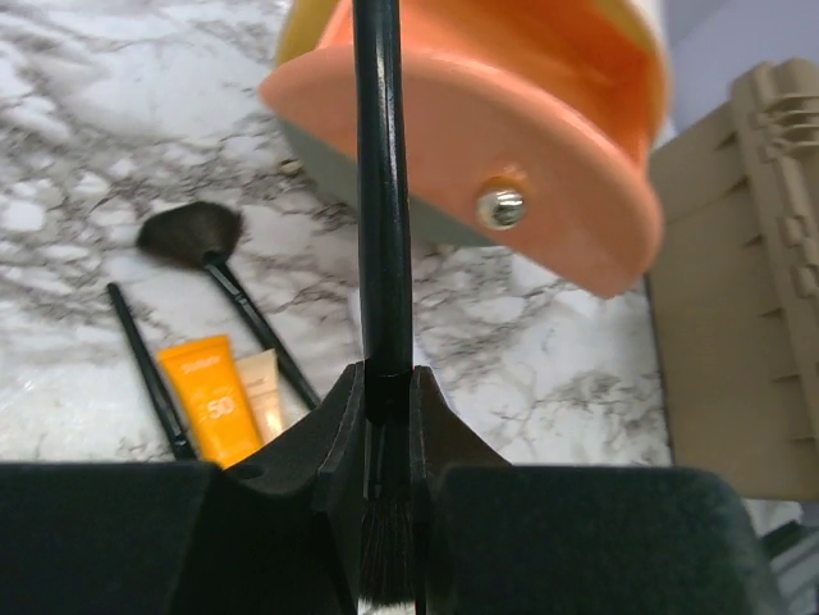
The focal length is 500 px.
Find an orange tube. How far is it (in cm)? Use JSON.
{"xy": [200, 368], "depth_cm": 31.8}
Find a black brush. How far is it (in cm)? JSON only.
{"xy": [197, 233], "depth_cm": 34.2}
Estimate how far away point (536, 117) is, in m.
0.186
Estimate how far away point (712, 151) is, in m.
0.551
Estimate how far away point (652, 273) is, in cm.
61.0
